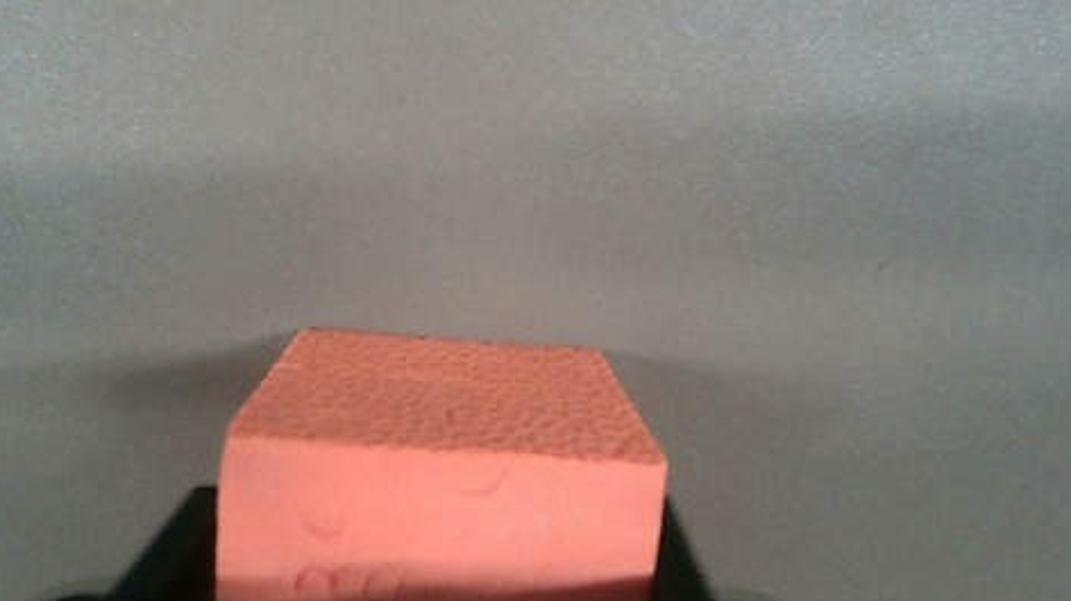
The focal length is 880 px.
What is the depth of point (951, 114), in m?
0.170
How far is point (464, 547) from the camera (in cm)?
11.7
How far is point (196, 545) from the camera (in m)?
0.139
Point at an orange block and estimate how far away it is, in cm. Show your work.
Position in the image: (441, 506)
Edge pixels: (217, 544), (655, 556)
Apparent size = √((655 - 217)² + (556 - 544)²) = 438 px
True size ≈ 5.8 cm
Distance = focal length · true size / apparent size = 880 · 5.8 / 438 = 11.7 cm
